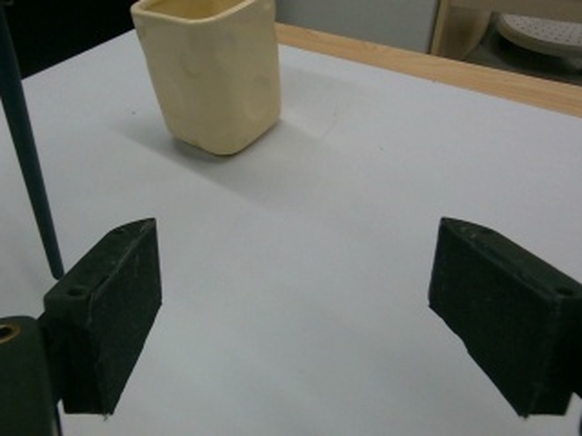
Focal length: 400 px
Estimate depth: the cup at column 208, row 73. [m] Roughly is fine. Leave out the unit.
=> 0.26
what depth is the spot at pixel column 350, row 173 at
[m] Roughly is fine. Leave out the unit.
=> 0.29
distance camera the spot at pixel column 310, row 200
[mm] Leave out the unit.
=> 276
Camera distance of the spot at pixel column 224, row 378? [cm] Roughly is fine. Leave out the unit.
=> 19
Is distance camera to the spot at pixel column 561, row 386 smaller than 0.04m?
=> no
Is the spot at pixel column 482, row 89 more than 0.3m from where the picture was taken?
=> yes
